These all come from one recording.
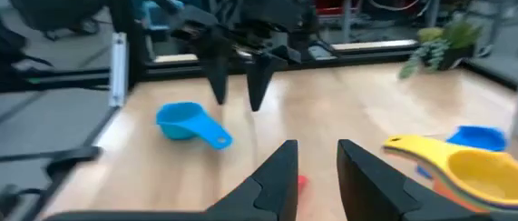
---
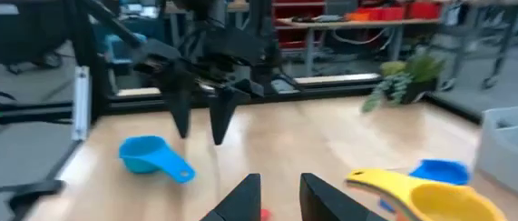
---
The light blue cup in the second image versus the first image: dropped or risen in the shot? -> dropped
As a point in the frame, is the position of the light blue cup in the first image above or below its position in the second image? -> above
